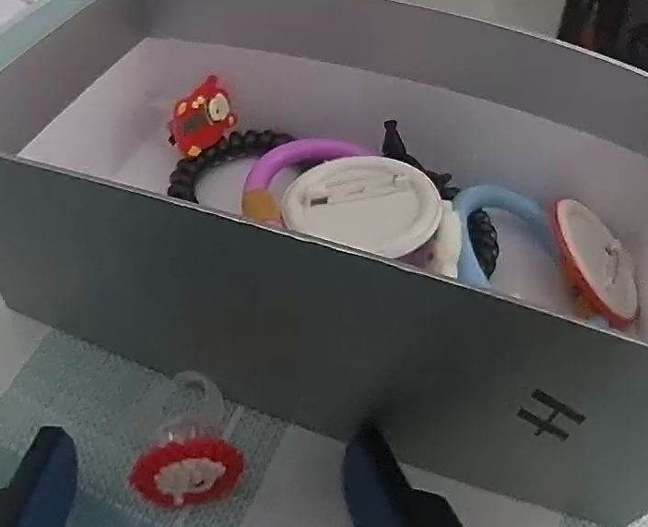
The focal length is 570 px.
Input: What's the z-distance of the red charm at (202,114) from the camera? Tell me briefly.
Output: About 6.9in.
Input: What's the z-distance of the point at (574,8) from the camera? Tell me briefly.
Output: About 36.6in.
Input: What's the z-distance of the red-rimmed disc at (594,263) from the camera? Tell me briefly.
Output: About 5.9in.
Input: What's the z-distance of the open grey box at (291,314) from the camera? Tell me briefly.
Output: About 3.9in.
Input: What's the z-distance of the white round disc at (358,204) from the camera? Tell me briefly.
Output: About 5.9in.
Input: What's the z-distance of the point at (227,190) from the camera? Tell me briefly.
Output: About 7.0in.
